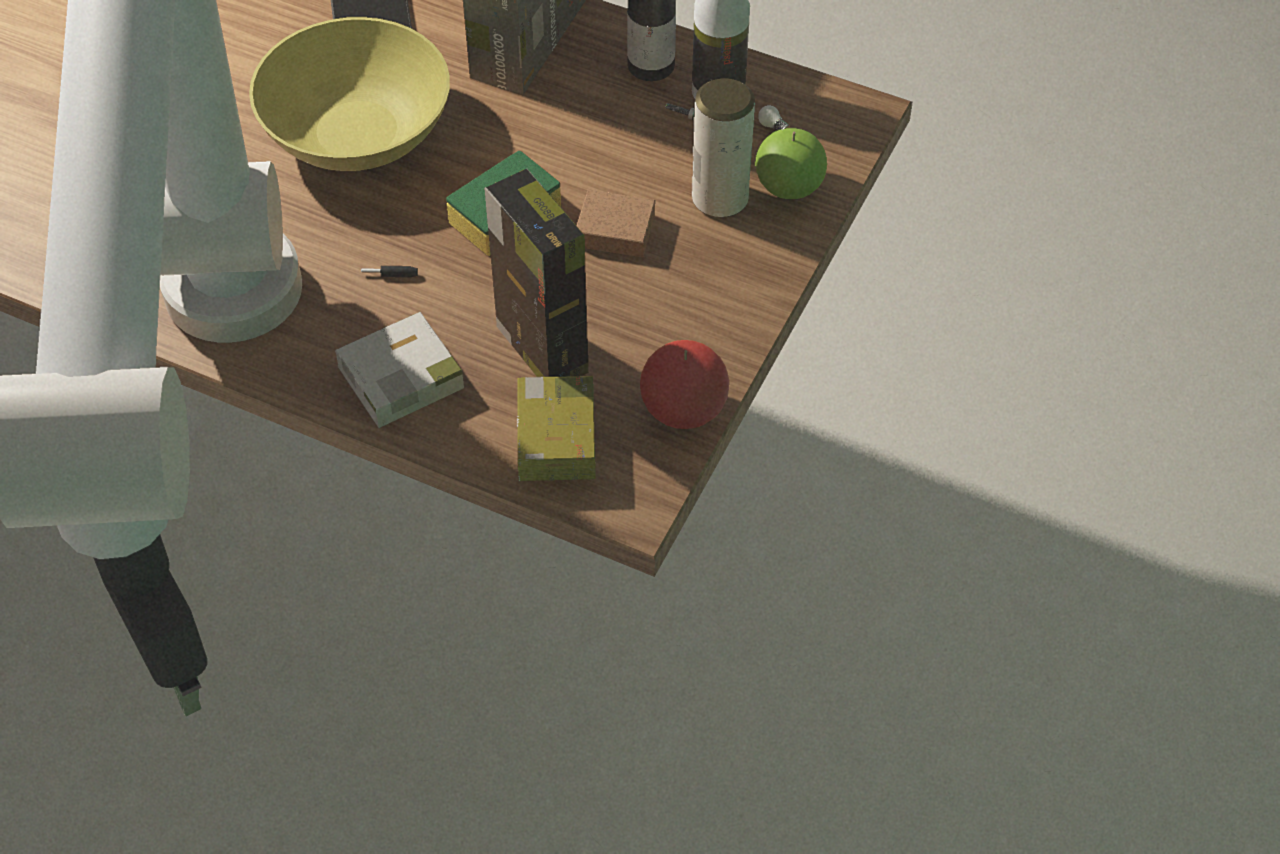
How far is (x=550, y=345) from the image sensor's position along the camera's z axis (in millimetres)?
1695

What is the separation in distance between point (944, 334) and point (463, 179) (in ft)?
3.530

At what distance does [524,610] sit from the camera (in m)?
2.520

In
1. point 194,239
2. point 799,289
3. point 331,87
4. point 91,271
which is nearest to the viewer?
point 91,271

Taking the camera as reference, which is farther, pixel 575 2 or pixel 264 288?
pixel 575 2

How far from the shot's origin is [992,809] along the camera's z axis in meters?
2.358

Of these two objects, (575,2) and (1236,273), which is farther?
(1236,273)

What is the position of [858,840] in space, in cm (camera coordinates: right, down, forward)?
(25.6, 48.4, 233.4)

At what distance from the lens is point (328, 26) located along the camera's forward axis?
1.939 m

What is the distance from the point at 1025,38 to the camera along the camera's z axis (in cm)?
314.7

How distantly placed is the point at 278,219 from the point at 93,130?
46.7 centimetres

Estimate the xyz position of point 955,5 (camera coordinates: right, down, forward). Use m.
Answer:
(0.505, -0.674, 3.193)

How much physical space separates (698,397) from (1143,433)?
3.919 feet

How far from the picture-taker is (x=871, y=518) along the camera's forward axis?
102.53 inches

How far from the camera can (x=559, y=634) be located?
2.499 m

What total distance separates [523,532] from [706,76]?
0.846 m

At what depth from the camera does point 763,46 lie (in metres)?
3.135
